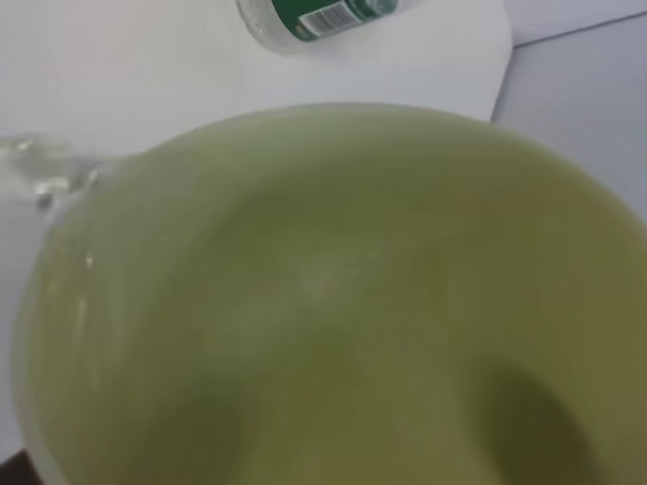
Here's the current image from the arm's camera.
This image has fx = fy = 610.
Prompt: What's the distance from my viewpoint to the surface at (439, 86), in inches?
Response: approx. 25.1 inches

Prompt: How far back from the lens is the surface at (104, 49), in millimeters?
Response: approx. 289 millimeters

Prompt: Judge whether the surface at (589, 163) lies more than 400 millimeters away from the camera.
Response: yes

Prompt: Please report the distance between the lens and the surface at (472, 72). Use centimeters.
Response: approx. 72.5 centimeters

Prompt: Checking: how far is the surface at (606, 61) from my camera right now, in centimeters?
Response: approx. 73.2 centimeters

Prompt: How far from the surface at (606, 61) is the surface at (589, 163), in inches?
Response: approx. 7.6 inches

